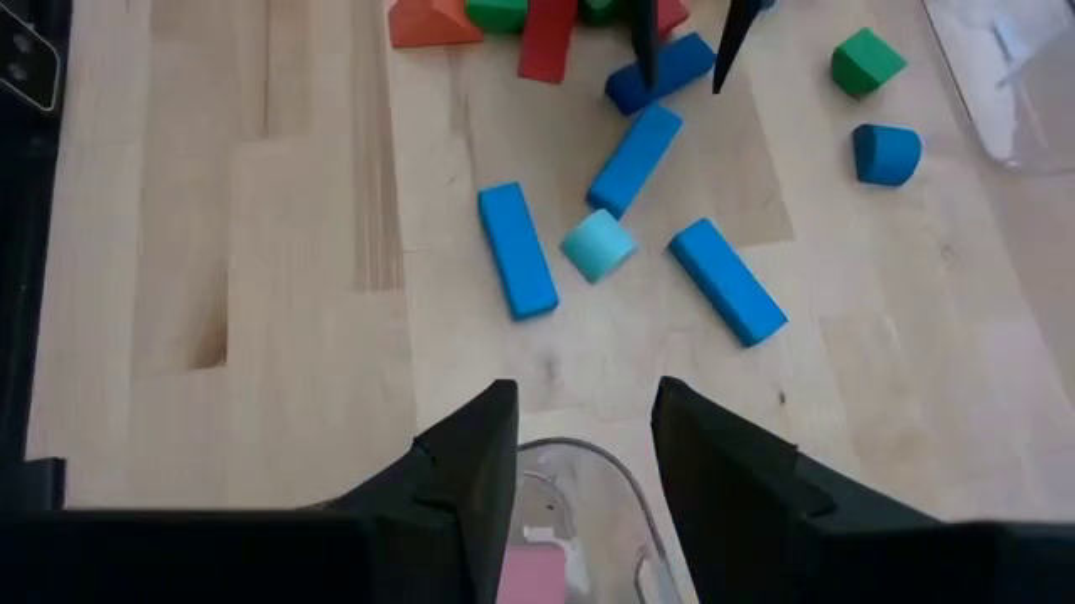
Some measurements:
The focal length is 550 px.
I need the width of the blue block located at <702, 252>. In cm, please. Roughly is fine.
3 cm, roughly.

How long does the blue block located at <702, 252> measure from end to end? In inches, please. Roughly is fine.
Somewhere around 3 in.

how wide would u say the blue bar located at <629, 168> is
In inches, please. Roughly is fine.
It measures about 1 in.

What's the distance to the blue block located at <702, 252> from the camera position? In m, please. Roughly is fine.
It's about 0.31 m away.

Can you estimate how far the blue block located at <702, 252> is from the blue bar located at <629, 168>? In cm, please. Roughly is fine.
roughly 7 cm

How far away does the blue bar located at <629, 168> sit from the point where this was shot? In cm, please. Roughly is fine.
The depth is 32 cm.

